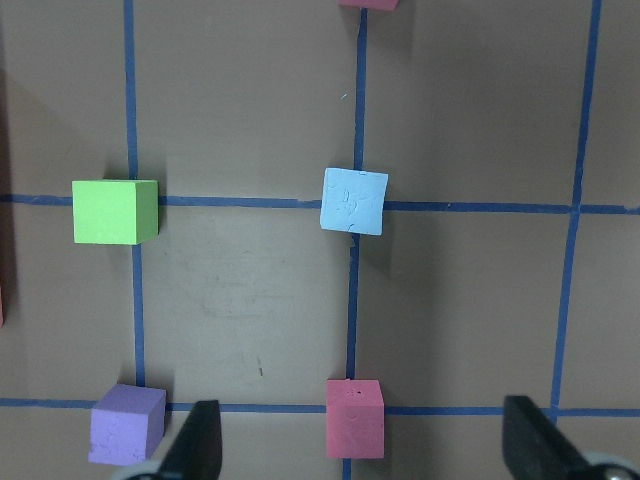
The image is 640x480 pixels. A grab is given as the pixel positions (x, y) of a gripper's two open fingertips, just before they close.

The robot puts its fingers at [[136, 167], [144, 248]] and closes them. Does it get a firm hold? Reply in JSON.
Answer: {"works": true}

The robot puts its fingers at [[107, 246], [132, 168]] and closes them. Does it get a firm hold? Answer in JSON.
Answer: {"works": true}

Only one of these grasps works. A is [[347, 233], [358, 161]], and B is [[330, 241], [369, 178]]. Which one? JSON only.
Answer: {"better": "A", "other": "finger_hits_object"}

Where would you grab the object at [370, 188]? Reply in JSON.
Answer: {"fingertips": [[312, 194], [389, 202]]}

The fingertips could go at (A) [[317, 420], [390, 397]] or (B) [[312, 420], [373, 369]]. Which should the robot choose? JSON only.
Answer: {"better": "A", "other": "slips"}

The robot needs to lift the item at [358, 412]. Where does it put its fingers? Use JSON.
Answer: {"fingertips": [[318, 416], [389, 415]]}

